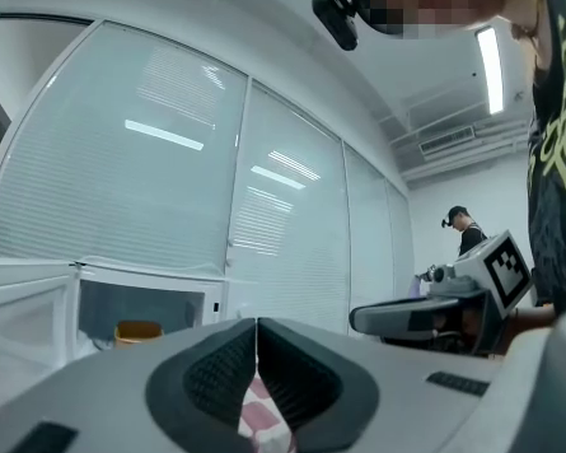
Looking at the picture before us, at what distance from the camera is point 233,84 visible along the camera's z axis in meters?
1.048

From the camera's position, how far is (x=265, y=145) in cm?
112.2

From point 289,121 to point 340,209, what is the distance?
78.2cm

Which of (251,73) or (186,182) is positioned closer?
(186,182)

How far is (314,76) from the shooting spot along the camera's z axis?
176.5 centimetres

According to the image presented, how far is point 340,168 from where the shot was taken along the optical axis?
1.652 metres

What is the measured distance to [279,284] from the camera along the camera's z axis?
1020 millimetres

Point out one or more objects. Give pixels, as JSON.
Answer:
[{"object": "ceiling strip light", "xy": [492, 69]}]

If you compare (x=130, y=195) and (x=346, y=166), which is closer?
(x=130, y=195)

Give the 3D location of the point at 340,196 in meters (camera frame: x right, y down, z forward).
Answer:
(0.472, -0.244, 1.560)

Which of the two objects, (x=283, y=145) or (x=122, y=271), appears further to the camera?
(x=283, y=145)

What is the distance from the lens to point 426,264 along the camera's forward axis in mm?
2572

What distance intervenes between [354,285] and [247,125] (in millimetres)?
1406

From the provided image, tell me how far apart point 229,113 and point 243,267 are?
2.869 ft

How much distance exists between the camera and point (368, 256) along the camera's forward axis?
1.712 metres

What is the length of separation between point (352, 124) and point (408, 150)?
165.7 centimetres

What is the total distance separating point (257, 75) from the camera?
3.934 ft

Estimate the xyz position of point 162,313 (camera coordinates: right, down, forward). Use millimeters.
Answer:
(-409, 307, 547)
